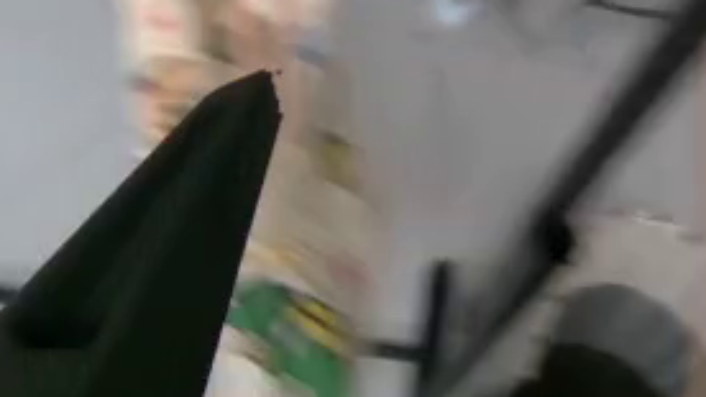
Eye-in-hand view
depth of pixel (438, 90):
124 cm
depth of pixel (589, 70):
126 cm
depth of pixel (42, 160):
119 cm
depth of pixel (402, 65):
125 cm
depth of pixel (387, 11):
127 cm
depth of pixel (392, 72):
124 cm
